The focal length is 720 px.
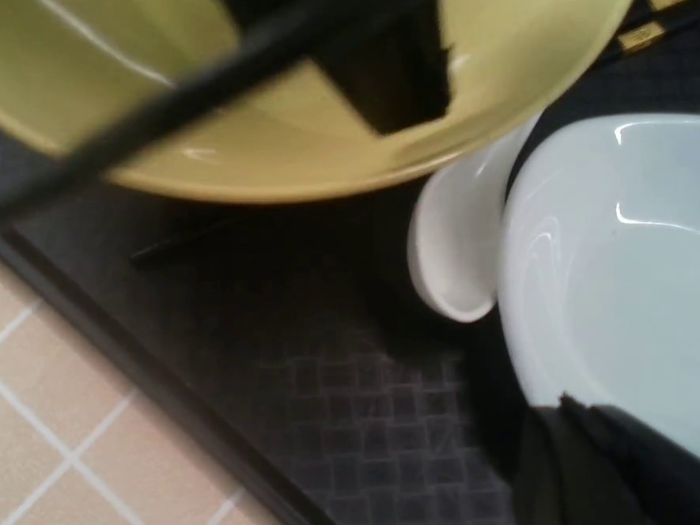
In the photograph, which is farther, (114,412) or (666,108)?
(666,108)

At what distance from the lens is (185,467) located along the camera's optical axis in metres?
0.225

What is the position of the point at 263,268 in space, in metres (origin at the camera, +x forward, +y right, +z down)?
(0.250, -0.030, 0.002)

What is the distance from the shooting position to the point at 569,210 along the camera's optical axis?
0.242 m

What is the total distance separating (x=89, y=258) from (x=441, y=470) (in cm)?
13.9

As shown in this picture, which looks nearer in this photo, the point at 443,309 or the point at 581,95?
the point at 443,309

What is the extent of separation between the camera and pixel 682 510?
0.083 metres

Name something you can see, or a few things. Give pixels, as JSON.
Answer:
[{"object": "bowl", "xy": [266, 157]}]

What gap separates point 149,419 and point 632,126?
18.5 cm

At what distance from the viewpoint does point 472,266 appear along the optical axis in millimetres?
231

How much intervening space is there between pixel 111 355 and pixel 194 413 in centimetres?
3.4

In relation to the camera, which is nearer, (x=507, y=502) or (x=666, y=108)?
(x=507, y=502)

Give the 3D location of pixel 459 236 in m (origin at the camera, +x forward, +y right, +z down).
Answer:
(0.237, 0.036, -0.009)

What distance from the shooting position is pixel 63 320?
0.241 metres

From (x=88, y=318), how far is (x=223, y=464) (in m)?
0.066

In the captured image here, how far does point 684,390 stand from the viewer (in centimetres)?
23.6

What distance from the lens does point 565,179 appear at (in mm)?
240

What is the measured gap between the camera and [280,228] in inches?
10.07
